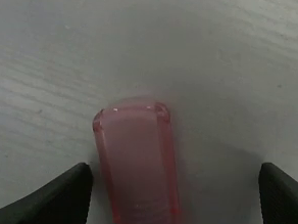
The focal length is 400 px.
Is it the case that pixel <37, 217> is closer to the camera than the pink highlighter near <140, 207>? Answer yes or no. Yes
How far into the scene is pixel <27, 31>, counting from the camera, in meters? 0.149 m
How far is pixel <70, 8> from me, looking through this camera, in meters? 0.145 m
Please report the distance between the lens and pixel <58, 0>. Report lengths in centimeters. 14.5 cm
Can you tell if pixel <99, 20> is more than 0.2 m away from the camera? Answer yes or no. No
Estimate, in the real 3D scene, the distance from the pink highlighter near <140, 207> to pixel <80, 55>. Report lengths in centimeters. 5.9 cm
